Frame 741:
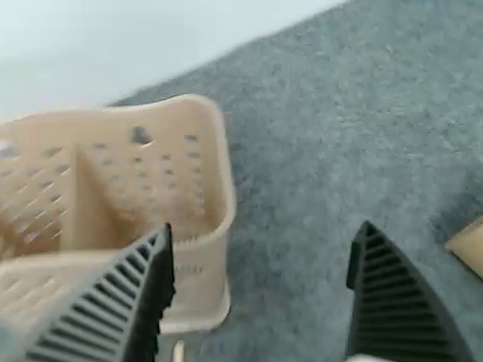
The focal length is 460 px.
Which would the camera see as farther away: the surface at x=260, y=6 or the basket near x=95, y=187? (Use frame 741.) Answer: surface at x=260, y=6
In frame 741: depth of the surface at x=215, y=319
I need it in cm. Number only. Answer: 32.2
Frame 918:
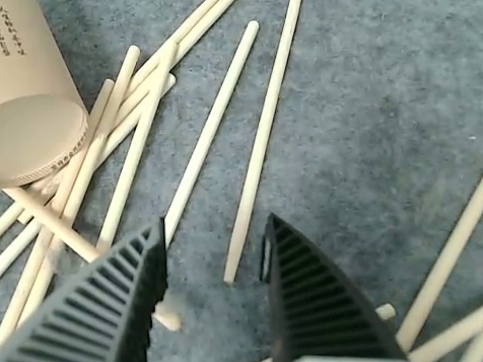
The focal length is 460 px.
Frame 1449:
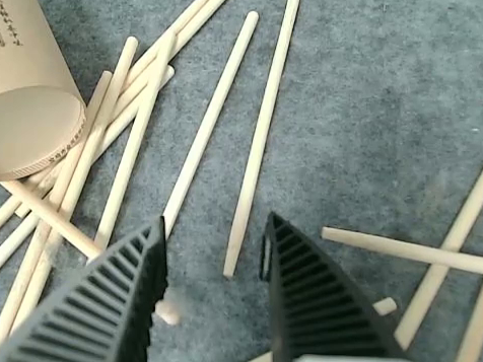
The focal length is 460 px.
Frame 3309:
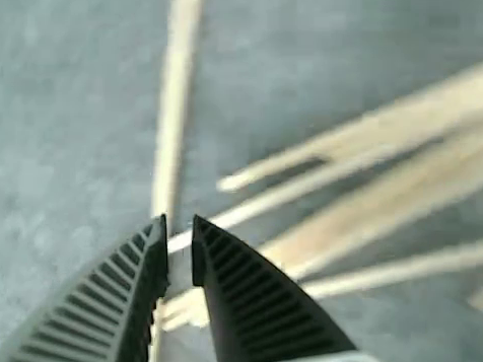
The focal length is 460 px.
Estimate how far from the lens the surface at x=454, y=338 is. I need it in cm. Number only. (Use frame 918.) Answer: 16.7
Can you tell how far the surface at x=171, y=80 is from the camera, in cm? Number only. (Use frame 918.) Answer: 21.2
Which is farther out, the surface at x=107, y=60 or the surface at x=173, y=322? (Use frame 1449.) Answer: surface at x=107, y=60
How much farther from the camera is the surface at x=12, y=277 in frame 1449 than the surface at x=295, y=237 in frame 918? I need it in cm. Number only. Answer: 5.9
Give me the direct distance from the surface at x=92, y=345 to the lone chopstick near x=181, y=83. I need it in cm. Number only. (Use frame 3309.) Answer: 12.6
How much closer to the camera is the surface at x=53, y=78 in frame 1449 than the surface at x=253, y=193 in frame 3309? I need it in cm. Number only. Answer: 3.5
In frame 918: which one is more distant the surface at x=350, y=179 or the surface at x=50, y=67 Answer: surface at x=350, y=179
